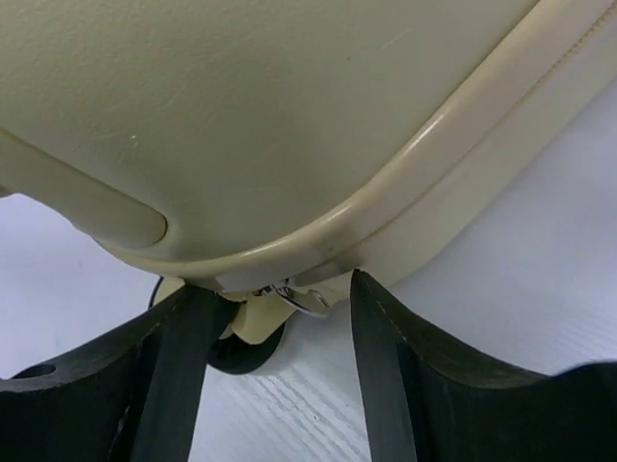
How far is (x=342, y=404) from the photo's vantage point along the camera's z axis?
21.8cm

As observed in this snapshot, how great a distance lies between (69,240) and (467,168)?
299mm

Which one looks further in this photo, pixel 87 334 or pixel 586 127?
pixel 87 334

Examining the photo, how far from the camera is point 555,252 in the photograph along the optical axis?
0.203 metres

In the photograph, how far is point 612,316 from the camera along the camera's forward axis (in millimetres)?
186

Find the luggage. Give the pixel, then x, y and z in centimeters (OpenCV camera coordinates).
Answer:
(272, 82), at (-0.7, -3.0, 9.3)

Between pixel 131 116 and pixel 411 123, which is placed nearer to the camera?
pixel 131 116

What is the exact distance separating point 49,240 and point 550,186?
339 mm

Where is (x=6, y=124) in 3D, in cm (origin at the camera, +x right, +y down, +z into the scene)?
(-5.6, -2.0, 8.3)

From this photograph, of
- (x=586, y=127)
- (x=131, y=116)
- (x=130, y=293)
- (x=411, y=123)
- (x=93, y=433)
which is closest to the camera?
(x=93, y=433)

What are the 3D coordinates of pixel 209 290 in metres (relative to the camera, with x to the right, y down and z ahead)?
(-0.030, 0.018, 0.142)

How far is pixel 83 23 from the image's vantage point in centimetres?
7.6

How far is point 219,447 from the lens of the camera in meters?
0.235

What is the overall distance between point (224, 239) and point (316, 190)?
2.7cm

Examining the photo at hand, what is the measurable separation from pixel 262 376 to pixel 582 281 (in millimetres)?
155

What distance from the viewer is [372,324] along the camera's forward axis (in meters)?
0.112

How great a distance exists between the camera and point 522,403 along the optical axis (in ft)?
0.138

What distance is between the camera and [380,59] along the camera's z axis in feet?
0.325
